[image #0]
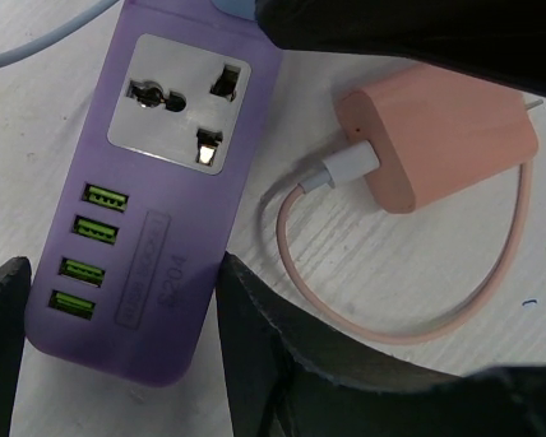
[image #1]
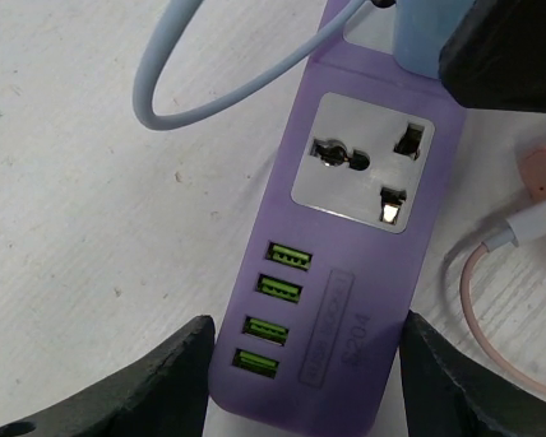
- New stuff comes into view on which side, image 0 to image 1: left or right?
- left
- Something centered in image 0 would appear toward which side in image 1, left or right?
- right
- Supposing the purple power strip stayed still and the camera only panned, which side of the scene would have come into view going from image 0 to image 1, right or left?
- left
